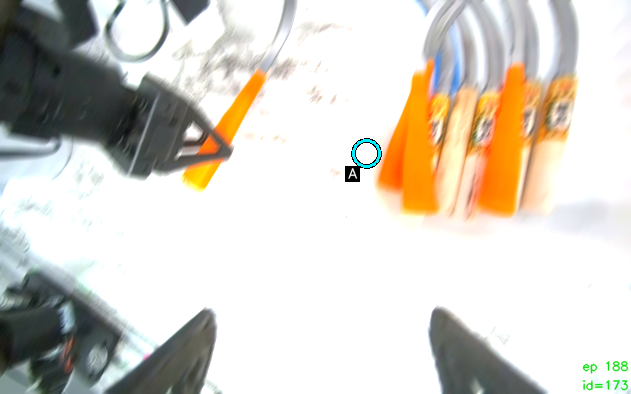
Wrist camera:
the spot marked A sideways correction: right by 1.7 in
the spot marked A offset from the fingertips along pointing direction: 5.2 in
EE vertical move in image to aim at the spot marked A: up
